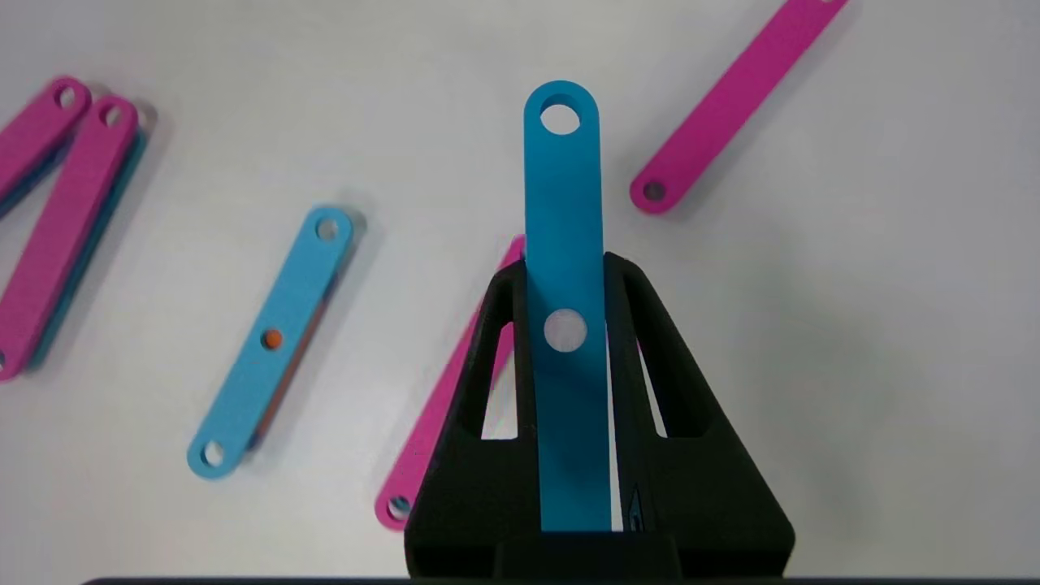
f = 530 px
The long pink strip located at [92, 163] is the target. Which way does the blue strip located at [305, 281] have to move in the image to reach it, right or left?
Left
If the robot picked up the blue strip located at [305, 281] and carried it over to the long pink strip located at [92, 163], would it move up or down in the image?
Up
Does the blue strip located at [305, 281] come in narrower than 0.04 meters? True or false?
True
